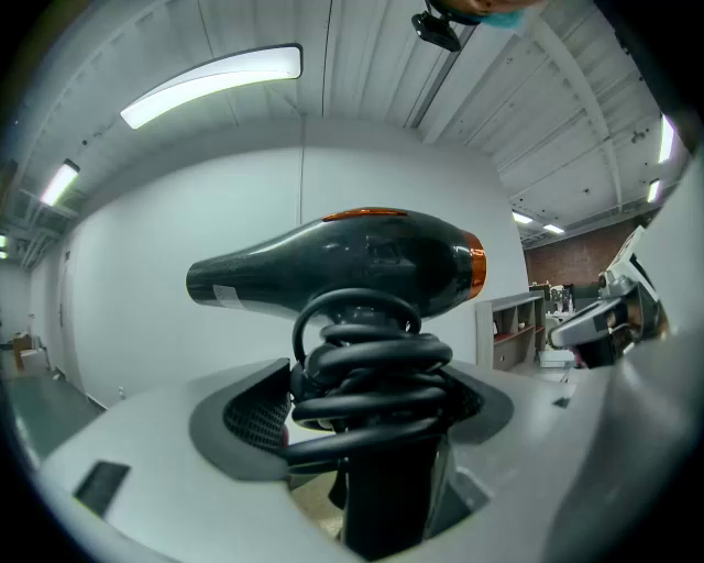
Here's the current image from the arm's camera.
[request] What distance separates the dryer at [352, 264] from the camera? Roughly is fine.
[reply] 10 centimetres
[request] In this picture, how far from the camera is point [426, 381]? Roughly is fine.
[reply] 9 centimetres
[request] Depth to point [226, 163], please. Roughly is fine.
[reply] 85 centimetres
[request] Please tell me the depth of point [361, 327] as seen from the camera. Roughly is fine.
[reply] 9 centimetres
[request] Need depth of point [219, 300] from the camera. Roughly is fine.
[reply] 11 centimetres
